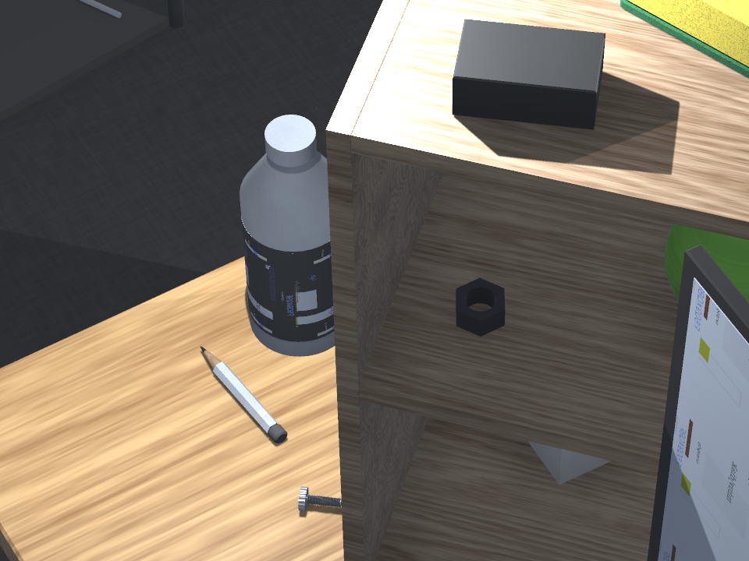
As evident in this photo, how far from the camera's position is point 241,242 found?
2647mm

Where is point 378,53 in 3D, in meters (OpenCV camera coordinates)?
(0.002, -0.108, 1.216)

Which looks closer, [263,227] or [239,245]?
[263,227]

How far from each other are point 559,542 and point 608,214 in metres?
0.21

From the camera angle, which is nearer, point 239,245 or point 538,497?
point 538,497

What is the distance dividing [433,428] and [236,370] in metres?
0.14

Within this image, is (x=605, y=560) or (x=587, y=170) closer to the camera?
(x=587, y=170)

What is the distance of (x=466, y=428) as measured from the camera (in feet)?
5.08

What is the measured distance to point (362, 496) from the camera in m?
1.41

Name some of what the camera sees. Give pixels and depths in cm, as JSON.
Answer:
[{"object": "bolt", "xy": [316, 500], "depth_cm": 152.0}, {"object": "nut", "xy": [483, 296], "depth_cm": 136.0}]

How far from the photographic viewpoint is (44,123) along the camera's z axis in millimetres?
2760

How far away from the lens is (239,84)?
2793mm

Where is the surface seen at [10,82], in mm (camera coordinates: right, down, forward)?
(-397, -215, 2782)

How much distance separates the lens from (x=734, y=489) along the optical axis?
3.698ft

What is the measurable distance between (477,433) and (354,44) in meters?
1.33

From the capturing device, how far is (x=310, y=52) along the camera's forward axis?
2824 millimetres

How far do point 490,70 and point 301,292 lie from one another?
0.41 meters

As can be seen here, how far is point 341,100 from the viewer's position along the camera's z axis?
3.927 feet
